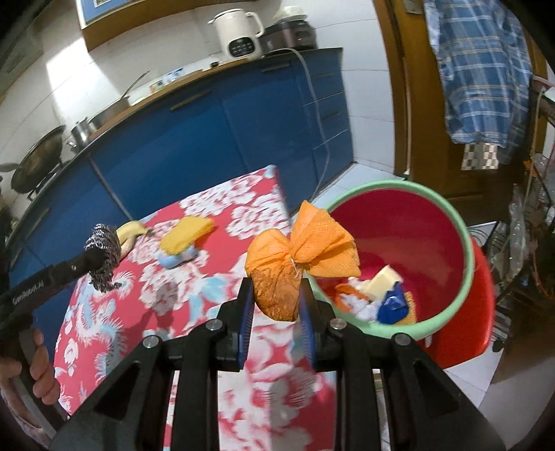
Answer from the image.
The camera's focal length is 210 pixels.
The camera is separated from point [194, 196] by 0.436 meters.
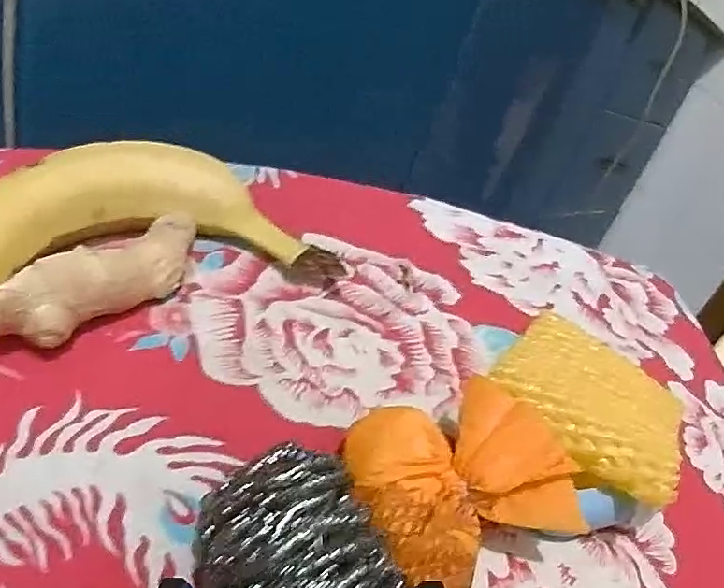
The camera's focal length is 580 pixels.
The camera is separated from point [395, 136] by 0.662 meters.
